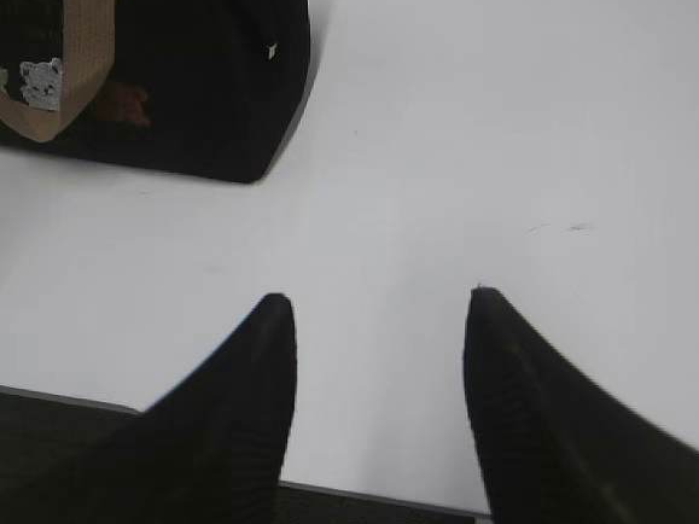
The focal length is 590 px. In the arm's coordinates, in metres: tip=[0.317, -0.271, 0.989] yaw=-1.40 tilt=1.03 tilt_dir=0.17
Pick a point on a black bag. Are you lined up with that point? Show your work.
Black bag: at (199, 94)
Where the gripper would land, going straight down: (375, 510)
Error right in the image ≈ -0.107 m
Error up in the image ≈ 0.220 m
Image right, in the arm's axes = (cos(yaw), sin(yaw)) = (cos(-1.40), sin(-1.40)) = (0.170, -0.985)
Image up, in the arm's axes = (-sin(yaw), cos(yaw)) = (0.985, 0.170)
Move = error right * image right + error up * image up = -0.107 * (0.170, -0.985) + 0.220 * (0.985, 0.170) = (0.199, 0.143) m
Target = tip + move = (0.317, -0.271) + (0.199, 0.143) = (0.516, -0.128) m
Length of the move = sqrt(0.199^2 + 0.143^2) = 0.245 m
Lined up (within 0.02 m)? 0.245 >= 0.02, so no
